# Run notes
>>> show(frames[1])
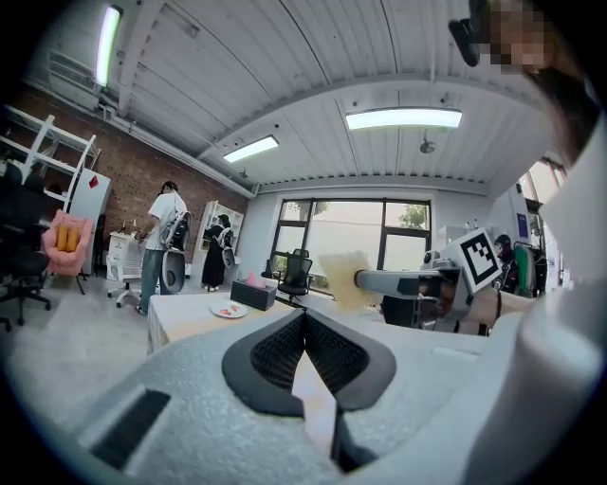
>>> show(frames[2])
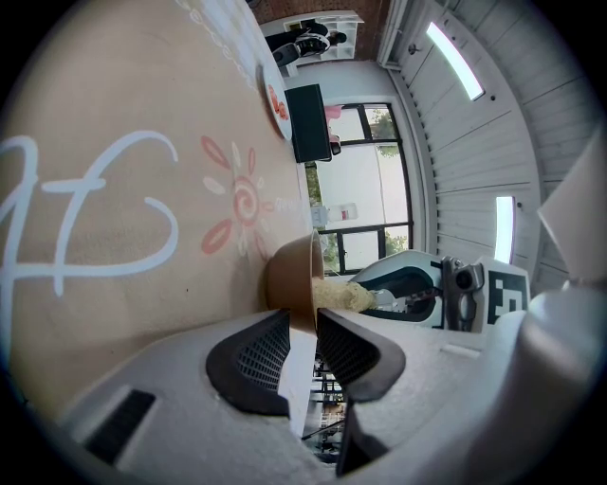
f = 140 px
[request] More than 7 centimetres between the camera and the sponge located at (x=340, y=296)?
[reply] yes
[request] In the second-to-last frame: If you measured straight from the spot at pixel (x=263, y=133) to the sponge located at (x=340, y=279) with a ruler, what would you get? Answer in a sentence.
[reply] A straight line from the spot at pixel (x=263, y=133) to the sponge located at (x=340, y=279) would be 276 centimetres long.
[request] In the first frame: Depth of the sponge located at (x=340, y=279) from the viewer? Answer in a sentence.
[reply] Judging by eye, the sponge located at (x=340, y=279) is 18 centimetres from the camera.
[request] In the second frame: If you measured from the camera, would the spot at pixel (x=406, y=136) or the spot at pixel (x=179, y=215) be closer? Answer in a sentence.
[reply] In the comparison between the spot at pixel (x=406, y=136) and the spot at pixel (x=179, y=215), the closer to the camera is the spot at pixel (x=179, y=215).
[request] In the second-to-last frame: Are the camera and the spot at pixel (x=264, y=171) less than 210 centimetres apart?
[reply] no
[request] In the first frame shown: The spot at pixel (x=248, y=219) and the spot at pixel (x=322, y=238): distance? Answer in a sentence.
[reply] Taking depth into account, the spot at pixel (x=248, y=219) and the spot at pixel (x=322, y=238) are 244 centimetres apart.
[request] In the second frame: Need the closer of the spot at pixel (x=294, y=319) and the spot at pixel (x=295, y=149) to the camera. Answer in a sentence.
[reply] Of the spot at pixel (x=294, y=319) and the spot at pixel (x=295, y=149), nearest the camera position is the spot at pixel (x=294, y=319).
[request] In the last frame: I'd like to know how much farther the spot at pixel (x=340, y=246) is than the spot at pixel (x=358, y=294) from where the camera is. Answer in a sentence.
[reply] How much farther the spot at pixel (x=340, y=246) is than the spot at pixel (x=358, y=294) from the camera: 277 centimetres.
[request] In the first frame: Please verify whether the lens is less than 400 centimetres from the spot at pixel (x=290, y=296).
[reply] yes
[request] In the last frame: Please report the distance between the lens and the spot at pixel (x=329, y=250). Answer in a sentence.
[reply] The spot at pixel (x=329, y=250) is at a depth of 293 centimetres.
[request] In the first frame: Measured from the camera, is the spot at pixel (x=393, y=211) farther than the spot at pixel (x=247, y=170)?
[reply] no
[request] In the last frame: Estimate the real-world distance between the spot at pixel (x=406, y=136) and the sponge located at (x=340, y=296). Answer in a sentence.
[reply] distance from the spot at pixel (x=406, y=136) to the sponge located at (x=340, y=296) is roughly 353 centimetres
